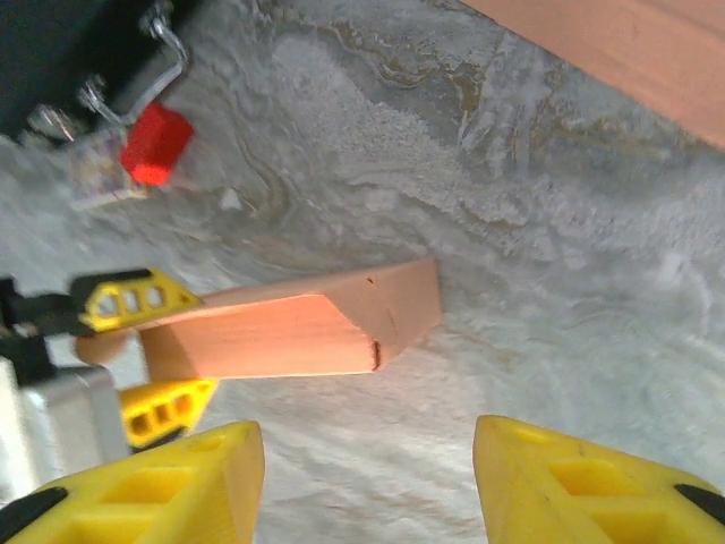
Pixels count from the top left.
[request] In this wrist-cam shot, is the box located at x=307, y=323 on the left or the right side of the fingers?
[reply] Hmm, left.
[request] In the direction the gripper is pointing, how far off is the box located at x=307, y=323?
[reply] Approximately 9.8 cm.
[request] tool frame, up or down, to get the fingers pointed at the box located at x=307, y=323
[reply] Shift down.
